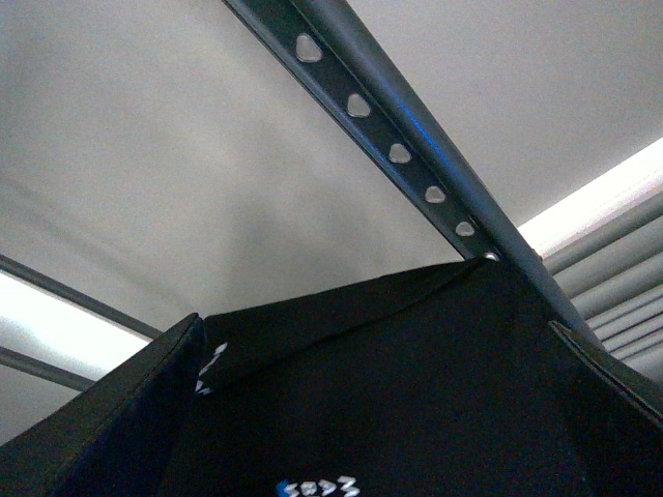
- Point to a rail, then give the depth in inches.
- (399, 153), 13 inches
